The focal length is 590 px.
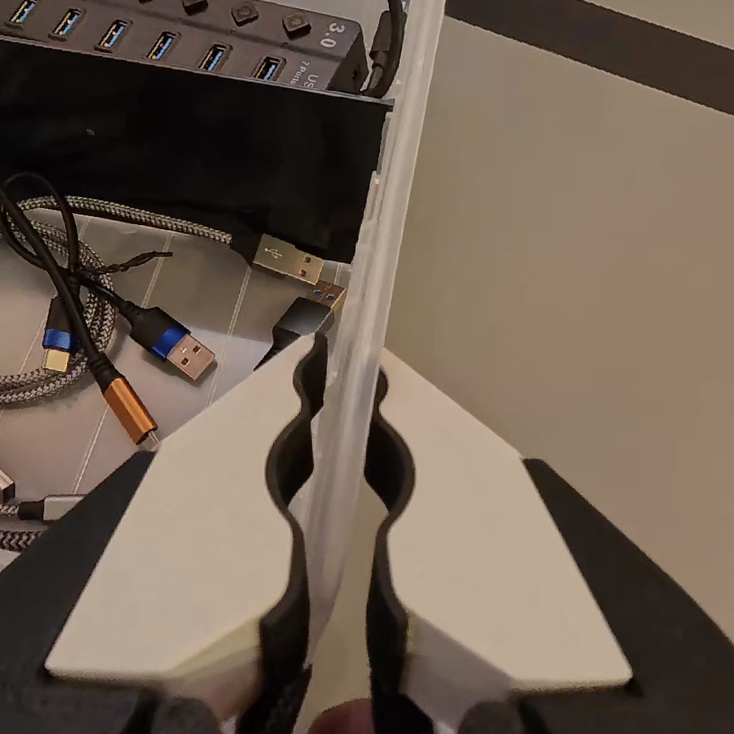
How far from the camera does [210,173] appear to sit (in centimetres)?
20.3

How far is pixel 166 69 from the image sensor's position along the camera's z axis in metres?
0.17

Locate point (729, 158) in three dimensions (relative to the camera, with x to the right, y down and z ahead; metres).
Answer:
(0.163, -0.093, 0.285)

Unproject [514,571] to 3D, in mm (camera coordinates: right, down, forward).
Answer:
(19, 26, 76)

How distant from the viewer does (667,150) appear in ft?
0.93

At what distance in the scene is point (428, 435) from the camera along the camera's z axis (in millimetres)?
99

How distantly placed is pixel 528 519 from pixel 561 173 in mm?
226

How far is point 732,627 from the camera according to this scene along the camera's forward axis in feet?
0.62

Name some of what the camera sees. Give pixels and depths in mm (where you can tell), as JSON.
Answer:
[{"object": "black multi-port USB hub", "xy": [164, 29], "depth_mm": 216}, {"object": "clear plastic bin", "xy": [425, 75]}]

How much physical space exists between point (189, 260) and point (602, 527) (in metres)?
0.19

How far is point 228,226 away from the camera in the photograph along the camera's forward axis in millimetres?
224

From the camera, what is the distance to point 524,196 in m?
0.27

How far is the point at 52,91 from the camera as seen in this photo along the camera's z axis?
17.9 cm
